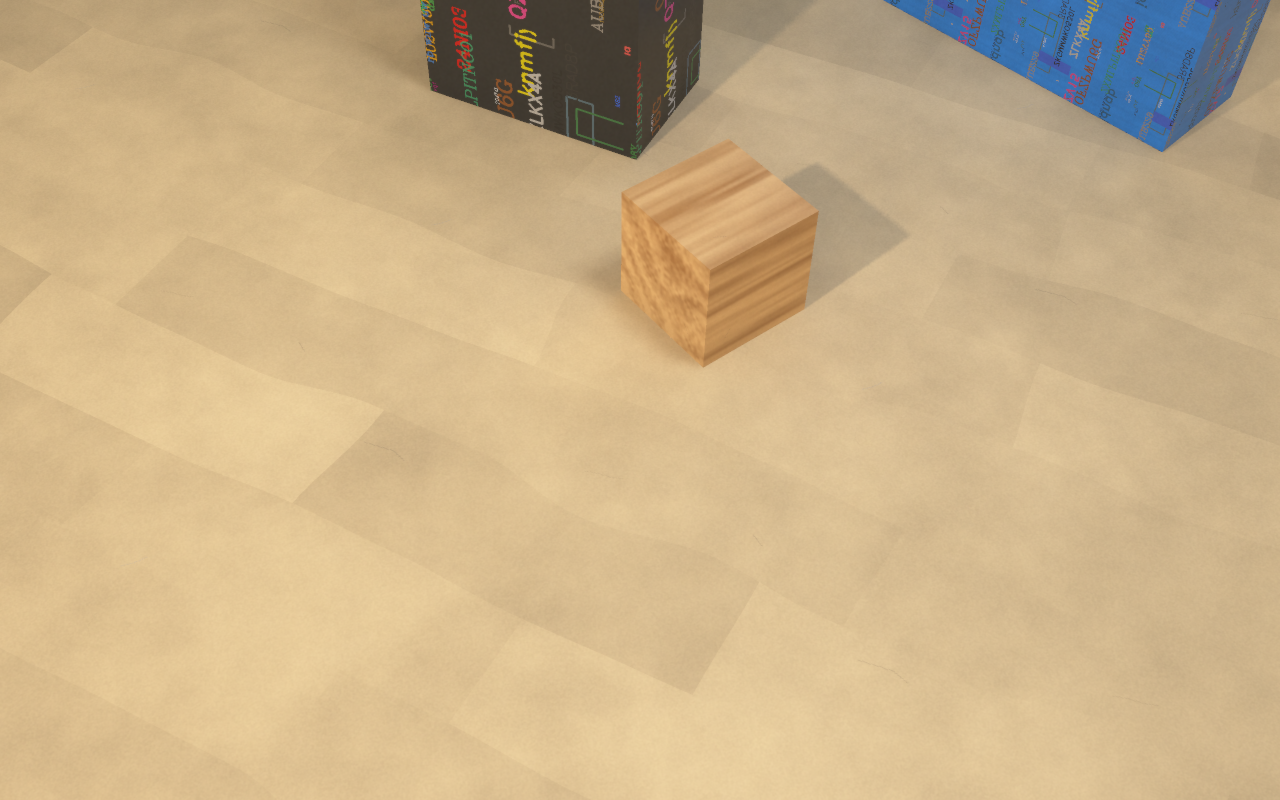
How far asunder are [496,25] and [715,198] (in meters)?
0.139

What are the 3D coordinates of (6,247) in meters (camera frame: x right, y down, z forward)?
(-0.251, -0.060, 0.559)

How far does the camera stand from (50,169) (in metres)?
0.589

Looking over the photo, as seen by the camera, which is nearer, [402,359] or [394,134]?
[402,359]

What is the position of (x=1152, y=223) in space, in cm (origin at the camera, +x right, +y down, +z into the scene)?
(21.0, -7.2, 57.8)

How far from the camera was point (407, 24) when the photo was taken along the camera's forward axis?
0.660m

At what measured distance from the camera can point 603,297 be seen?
54.6 centimetres

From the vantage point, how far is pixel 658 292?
20.61 inches

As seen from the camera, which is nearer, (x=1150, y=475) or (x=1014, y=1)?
(x=1150, y=475)

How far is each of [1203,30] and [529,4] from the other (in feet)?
0.880

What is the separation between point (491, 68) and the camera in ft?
1.967

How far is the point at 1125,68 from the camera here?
597 mm

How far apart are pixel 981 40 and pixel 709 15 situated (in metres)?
0.126

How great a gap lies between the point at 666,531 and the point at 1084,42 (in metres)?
0.298

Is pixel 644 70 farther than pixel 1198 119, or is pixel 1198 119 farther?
pixel 1198 119

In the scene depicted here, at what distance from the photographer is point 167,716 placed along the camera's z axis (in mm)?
428

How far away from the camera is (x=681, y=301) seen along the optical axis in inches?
20.16
